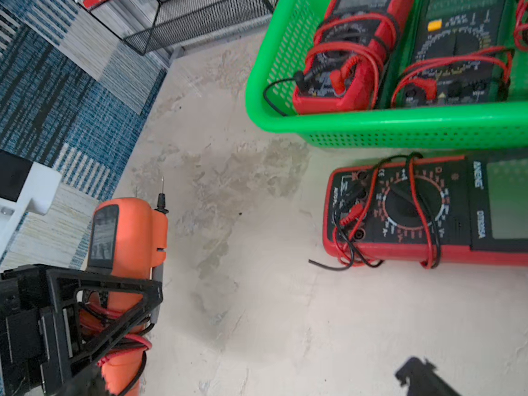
Would a small rightward shift of the gripper, as seen by the wrist camera, take it toward or away from the red-cased multimeter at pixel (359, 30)? toward
If the red-cased multimeter were pushed a little toward the left edge of the frame, would it get farther from the centre? no
